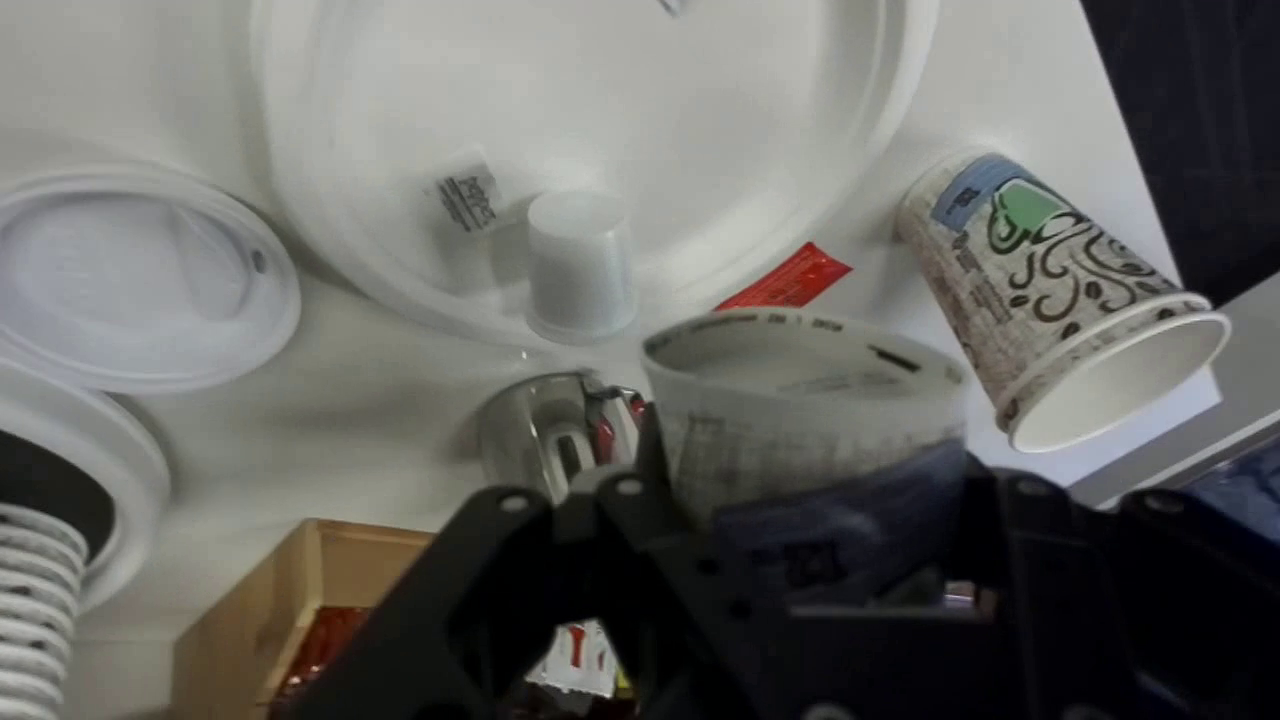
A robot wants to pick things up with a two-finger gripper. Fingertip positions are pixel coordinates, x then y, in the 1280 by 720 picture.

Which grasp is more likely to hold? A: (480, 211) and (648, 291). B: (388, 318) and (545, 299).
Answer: A

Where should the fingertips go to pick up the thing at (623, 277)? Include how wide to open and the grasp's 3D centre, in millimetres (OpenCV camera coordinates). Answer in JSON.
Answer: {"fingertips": [[497, 262], [651, 240]], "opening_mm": 62, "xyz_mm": [-26, -44, 286]}

